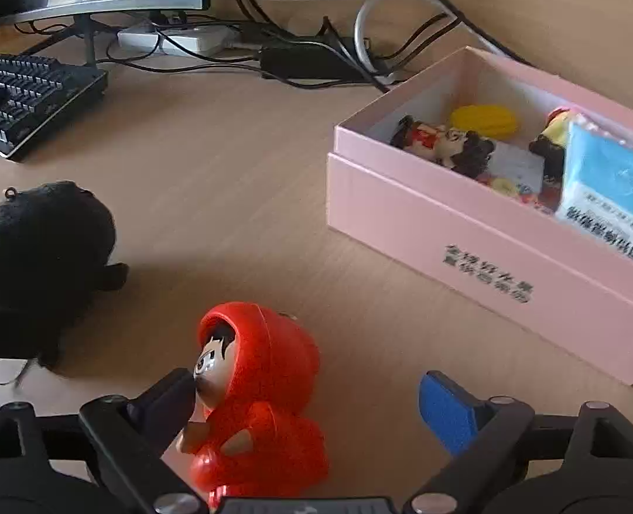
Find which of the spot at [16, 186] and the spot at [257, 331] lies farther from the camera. The spot at [16, 186]
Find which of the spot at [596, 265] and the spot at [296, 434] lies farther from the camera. The spot at [596, 265]
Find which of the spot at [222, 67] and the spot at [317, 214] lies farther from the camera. The spot at [222, 67]
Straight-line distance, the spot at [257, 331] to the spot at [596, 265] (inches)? About 6 inches
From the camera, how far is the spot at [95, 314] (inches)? About 9 inches
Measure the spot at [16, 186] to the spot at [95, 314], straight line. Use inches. About 8 inches
